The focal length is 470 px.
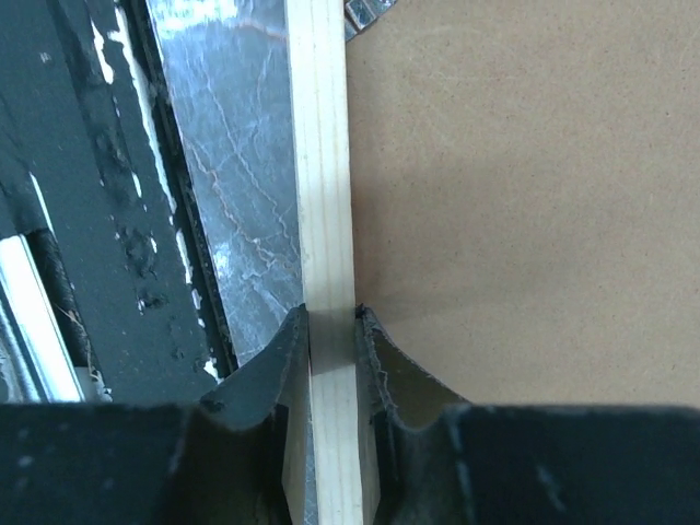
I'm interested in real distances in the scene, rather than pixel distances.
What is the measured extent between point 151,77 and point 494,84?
10.7 cm

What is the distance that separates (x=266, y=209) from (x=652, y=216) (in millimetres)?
139

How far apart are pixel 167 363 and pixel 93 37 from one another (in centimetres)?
10.5

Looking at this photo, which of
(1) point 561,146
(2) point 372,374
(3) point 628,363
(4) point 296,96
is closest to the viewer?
(2) point 372,374

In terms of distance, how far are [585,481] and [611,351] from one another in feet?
0.59

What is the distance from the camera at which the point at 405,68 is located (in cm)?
14.7

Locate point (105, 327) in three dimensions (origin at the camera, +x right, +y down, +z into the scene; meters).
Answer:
(-0.083, 0.022, 0.157)

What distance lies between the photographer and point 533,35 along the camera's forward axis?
150 millimetres

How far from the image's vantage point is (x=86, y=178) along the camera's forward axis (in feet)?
0.47

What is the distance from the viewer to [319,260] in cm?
14.2

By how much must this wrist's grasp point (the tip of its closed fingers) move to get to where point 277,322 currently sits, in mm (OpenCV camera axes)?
(-20, 4, 15)

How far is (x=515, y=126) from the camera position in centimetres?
15.8

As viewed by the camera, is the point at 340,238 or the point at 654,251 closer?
the point at 340,238

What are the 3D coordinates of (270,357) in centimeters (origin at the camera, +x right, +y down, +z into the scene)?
(-1.7, 2.0, 9.9)

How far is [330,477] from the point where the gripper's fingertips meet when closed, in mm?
54

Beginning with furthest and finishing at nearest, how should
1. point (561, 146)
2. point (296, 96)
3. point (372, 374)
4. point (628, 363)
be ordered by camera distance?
point (628, 363) > point (561, 146) > point (296, 96) > point (372, 374)

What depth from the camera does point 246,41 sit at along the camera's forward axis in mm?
140

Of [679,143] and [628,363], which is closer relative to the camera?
[679,143]

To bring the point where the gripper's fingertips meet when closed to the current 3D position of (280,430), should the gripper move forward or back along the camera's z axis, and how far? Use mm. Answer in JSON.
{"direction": "back", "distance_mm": 88}

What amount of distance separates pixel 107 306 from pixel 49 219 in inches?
1.29

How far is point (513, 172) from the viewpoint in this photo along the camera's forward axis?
0.530 feet

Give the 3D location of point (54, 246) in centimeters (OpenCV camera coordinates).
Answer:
(-9.4, -0.5, 14.8)

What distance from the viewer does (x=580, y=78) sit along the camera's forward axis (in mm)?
156

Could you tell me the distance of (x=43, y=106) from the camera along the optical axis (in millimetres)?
136

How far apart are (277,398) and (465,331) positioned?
112mm

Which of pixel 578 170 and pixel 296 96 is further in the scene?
pixel 578 170

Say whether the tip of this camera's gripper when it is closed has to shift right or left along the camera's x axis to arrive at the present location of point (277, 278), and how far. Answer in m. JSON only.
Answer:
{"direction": "left", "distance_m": 0.020}
